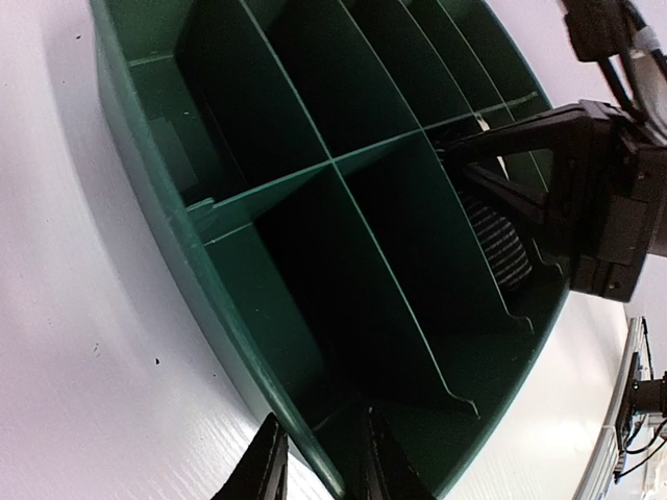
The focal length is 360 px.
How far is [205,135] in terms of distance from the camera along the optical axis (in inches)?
6.66

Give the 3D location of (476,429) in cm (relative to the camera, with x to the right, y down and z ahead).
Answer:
(5.8, 7.1, 11.4)

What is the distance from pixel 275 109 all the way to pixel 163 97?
2.78 inches

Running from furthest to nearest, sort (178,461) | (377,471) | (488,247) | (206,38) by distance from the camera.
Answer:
(488,247) > (206,38) > (178,461) > (377,471)

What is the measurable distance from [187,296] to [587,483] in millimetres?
554

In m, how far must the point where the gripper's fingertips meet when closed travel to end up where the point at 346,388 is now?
0.085

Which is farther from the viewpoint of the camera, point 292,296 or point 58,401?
point 292,296

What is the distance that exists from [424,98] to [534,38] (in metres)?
0.534

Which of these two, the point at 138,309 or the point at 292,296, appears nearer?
the point at 138,309

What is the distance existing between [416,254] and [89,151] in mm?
174

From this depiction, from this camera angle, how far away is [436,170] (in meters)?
0.160

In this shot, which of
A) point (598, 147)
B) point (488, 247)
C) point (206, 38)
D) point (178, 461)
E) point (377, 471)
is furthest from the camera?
point (488, 247)

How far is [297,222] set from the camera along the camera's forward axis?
15.4cm

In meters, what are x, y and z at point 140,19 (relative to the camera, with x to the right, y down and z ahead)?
(-0.084, -0.103, 0.125)

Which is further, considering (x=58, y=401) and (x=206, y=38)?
(x=206, y=38)

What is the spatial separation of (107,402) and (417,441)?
12.8cm

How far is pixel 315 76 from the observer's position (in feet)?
0.601

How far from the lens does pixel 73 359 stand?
11.8 centimetres

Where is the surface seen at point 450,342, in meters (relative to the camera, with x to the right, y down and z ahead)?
(0.069, 0.054, 0.180)

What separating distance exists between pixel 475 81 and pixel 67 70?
0.891ft

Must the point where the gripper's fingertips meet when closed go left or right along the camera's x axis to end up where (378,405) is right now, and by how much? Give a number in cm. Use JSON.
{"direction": "right", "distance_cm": 2.7}

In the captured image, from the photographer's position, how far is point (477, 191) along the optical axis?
0.541ft

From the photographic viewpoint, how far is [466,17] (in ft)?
0.841

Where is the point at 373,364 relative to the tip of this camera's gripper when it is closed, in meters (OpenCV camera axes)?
(0.024, 0.003, 0.064)

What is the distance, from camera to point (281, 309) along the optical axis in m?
0.169

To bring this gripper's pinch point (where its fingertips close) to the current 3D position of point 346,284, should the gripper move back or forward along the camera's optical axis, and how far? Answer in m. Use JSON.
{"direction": "forward", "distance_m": 0.056}

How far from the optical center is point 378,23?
203mm
